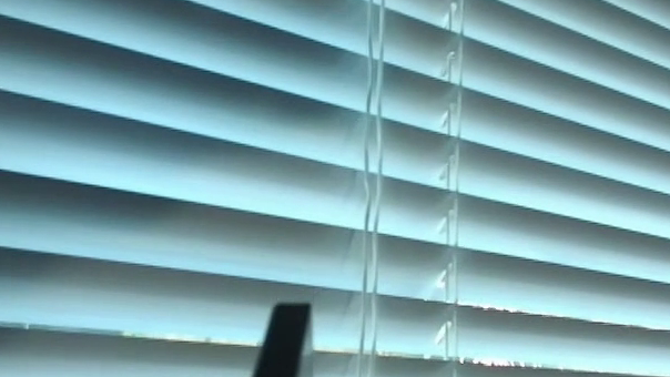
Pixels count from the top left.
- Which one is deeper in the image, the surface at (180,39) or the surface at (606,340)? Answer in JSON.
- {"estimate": "surface at (606,340)"}
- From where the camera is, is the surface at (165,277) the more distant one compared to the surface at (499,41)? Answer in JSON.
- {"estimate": false}
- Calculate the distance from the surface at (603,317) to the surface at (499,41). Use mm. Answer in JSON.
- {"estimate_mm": 136}
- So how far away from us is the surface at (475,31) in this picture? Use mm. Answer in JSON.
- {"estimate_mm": 354}
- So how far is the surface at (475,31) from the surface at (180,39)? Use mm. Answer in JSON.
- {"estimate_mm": 135}
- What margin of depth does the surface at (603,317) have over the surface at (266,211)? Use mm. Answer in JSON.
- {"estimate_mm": 82}
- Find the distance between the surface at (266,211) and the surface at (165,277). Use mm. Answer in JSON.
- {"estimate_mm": 44}
